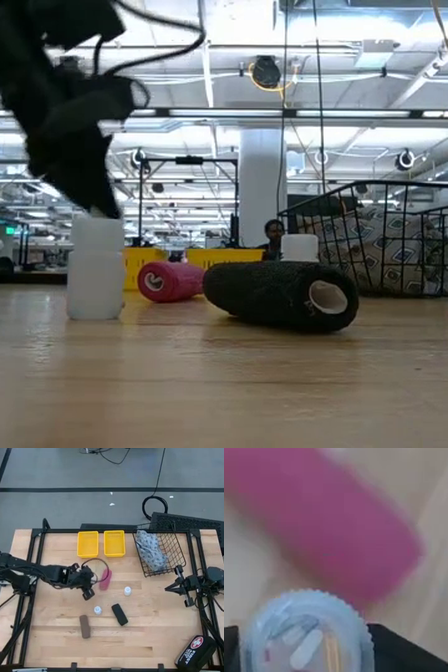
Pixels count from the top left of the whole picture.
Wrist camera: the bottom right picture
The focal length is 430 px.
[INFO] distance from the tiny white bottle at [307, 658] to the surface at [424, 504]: 14 centimetres
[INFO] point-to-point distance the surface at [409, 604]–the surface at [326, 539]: 6 centimetres
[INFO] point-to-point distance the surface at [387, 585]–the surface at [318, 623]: 7 centimetres
